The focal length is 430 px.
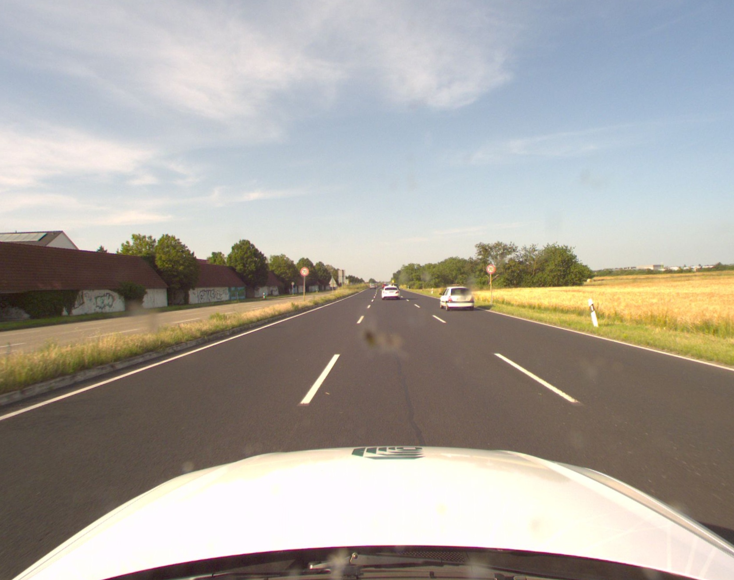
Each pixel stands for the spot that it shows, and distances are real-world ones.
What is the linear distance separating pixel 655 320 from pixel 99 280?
156ft

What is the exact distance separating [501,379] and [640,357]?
3792mm

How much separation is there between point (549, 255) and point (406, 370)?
2724 inches

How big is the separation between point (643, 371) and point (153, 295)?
55492mm

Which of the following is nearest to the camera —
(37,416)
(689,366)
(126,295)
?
(37,416)

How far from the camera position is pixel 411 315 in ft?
71.9

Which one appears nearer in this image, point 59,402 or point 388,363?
point 59,402

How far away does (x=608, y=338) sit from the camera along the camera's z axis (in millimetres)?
11340

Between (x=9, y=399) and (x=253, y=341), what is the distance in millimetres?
6522

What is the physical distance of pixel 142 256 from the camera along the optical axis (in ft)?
185

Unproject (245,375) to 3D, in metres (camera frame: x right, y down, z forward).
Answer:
(-2.06, 1.45, 7.49)

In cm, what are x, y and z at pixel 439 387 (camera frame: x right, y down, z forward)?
(111, 145, 644)

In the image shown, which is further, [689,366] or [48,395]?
[689,366]

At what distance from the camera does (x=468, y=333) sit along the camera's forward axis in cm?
1324

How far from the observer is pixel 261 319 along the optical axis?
18438 millimetres

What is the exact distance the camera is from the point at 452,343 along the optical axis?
11.1m

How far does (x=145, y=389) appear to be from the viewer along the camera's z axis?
6.70m

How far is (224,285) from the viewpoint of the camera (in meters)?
75.6

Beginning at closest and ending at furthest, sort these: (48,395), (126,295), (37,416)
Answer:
(37,416) → (48,395) → (126,295)

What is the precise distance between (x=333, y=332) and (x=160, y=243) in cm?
5087

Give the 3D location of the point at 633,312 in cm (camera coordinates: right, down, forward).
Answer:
(1055, 87, 1659)

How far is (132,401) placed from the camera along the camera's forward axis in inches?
235

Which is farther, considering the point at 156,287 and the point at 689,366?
the point at 156,287
